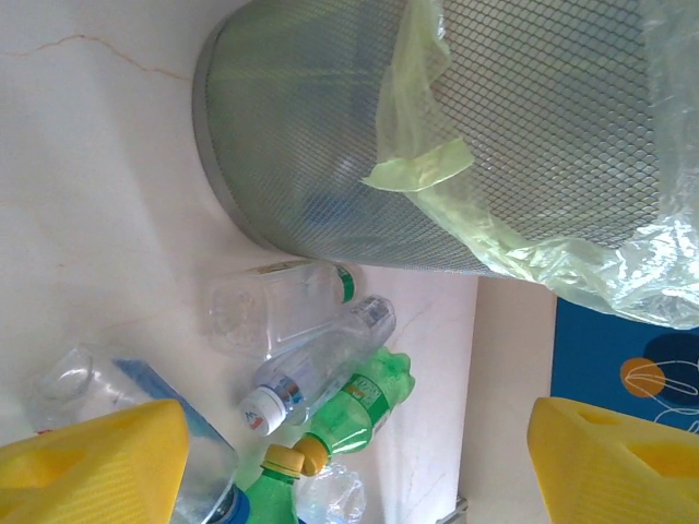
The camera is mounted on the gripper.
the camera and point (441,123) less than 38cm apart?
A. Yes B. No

A

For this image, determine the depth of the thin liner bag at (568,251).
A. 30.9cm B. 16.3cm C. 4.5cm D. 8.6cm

B

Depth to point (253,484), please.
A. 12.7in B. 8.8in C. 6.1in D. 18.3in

A

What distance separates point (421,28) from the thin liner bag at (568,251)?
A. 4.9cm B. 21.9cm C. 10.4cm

C

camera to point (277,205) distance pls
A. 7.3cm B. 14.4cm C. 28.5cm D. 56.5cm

C

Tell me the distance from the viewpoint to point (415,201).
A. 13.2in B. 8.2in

B

